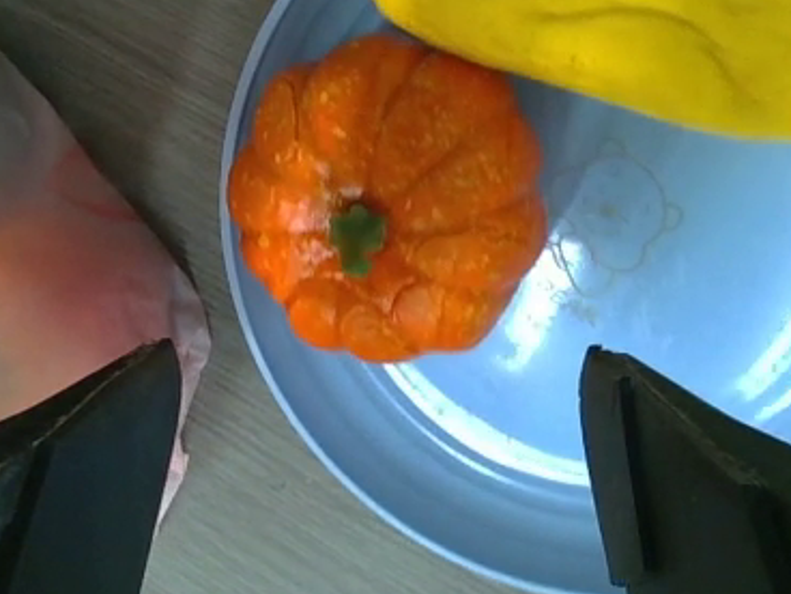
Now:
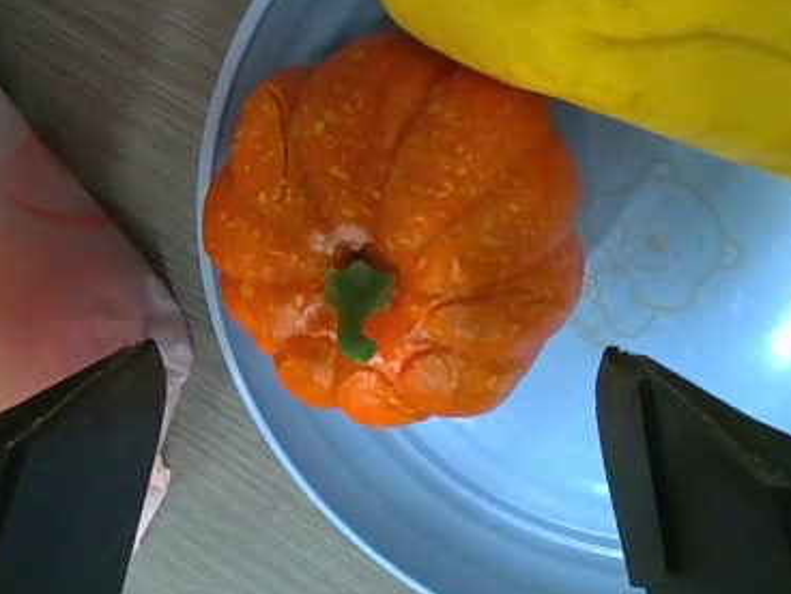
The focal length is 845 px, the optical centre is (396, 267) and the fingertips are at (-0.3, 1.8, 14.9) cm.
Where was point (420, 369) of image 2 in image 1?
[409, 300]
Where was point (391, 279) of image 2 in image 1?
[384, 221]
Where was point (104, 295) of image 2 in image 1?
[136, 277]
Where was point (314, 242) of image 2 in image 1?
[320, 192]
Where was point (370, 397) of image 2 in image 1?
[368, 329]
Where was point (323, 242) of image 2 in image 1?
[327, 191]
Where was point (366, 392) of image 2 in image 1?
[364, 325]
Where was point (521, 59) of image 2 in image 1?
[482, 33]
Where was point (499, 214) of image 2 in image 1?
[469, 161]
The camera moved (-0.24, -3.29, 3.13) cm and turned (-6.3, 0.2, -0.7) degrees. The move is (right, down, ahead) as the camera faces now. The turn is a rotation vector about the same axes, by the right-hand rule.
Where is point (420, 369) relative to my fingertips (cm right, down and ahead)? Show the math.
Same point in image 1: (409, 300)
Lens distortion: small
Without the rotation = (409, 300) rotated by (6.3, -0.2, 0.7) degrees = (406, 207)
Disparity in y = 207 - 369 = -162 px
Pixels from centre = 207 - 267 = -60 px
Depth = (focal length · move down - pixels from centre · move ahead) / disparity = (845 · (-3.29) - (-60) · 3.13) / (-162) = (-2780.05 - (-187.8)) / (-162) = -2592.25 / (-162) = 16.0 cm
Right of the camera = (x - centre x) · depth / focal length = (420 - 396) · 16.0 / 845 = 0.5 cm
Down from the camera = (y - centre y) · depth / focal length = (369 - 267) · 16.0 / 845 = 1.9 cm
Offset = (right, down, depth) - fingertips = (0.5, 1.9, 16.0) - (-0.3, 1.8, 14.9) = (0.8, 0.1, 1.1) cm
Is that point where the fingertips would close? maybe
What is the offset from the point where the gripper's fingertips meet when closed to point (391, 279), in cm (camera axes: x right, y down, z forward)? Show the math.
Same point in image 1: (384, 221)
Lens distortion: small
Without the rotation = (384, 221) rotated by (6.3, -0.2, 0.7) degrees = (382, 127)
Disparity in y = 127 - 279 = -152 px
Pixels from centre = 127 - 267 = -140 px
Depth = (focal length · move down - pixels from centre · move ahead) / disparity = (845 · (-3.29) - (-140) · 3.13) / (-152) = (-2780.05 - (-438.2)) / (-152) = -2341.85 / (-152) = 15.4 cm
Right of the camera = (x - centre x) · depth / focal length = (391 - 396) · 15.4 / 845 = -0.1 cm
Down from the camera = (y - centre y) · depth / focal length = (279 - 267) · 15.4 / 845 = 0.2 cm
Offset = (right, down, depth) - fingertips = (-0.1, 0.2, 15.4) - (-0.3, 1.8, 14.9) = (0.2, -1.6, 0.5) cm
Is that point where the fingertips would close? no
